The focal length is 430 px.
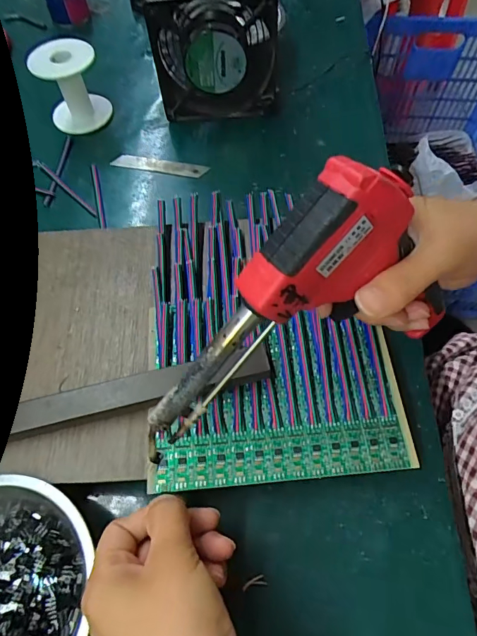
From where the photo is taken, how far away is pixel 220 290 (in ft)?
1.044

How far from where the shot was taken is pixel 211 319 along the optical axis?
311 millimetres

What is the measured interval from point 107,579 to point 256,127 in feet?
1.416

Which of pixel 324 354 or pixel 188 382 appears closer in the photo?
pixel 188 382

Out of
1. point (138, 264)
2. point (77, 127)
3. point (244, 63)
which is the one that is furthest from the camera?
point (77, 127)

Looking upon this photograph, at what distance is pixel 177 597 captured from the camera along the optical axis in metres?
0.193

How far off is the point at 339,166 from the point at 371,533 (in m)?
0.223

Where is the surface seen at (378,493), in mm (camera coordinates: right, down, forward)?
(93, 117, 285)

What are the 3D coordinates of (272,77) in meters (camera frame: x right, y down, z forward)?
(0.035, -0.252, 0.452)

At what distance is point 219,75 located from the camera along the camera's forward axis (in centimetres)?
43.6

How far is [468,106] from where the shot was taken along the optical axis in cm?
127.2

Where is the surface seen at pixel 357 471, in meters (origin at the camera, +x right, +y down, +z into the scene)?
(0.073, 0.094, 0.263)

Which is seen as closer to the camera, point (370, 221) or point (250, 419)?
point (370, 221)

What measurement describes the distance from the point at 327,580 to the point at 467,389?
229mm

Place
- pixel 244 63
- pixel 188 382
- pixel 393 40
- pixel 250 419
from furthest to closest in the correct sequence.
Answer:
1. pixel 393 40
2. pixel 244 63
3. pixel 250 419
4. pixel 188 382

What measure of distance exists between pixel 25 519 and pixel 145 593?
0.124m

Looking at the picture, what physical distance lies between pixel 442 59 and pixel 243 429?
4.348ft

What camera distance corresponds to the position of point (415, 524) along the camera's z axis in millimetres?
274

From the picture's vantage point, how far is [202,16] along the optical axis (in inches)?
16.08

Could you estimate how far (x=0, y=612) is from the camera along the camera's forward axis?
259 mm

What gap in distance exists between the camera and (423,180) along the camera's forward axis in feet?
3.192

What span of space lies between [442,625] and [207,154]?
43.7 centimetres

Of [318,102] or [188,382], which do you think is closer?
[188,382]
